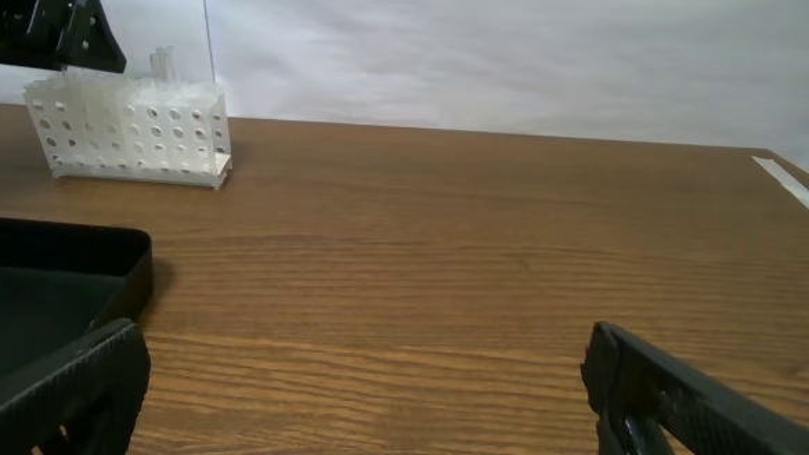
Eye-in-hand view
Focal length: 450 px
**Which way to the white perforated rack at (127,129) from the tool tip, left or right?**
left

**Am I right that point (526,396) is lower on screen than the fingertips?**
yes

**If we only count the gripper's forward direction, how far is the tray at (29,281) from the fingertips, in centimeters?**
19.3 cm

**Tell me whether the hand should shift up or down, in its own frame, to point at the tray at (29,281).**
down

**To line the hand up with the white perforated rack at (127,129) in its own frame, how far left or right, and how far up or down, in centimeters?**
left 23.6 cm, down 6.4 cm

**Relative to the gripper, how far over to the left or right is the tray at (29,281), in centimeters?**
left 25.4 cm

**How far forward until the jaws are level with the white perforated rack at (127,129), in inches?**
13.6 in

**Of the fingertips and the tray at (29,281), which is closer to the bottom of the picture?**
the fingertips

